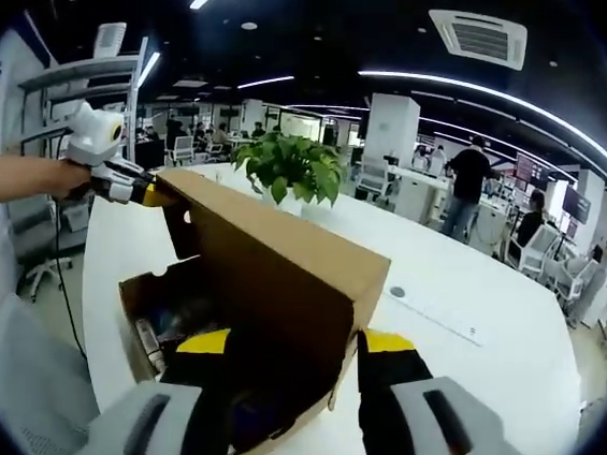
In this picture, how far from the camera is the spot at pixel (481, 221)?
About 7.2 feet.

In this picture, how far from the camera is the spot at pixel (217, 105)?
About 18.4 feet.

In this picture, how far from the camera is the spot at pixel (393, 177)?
About 10.5 feet.

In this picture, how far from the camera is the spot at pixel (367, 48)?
About 9.0 feet.

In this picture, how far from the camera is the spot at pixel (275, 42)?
About 9.7 feet.

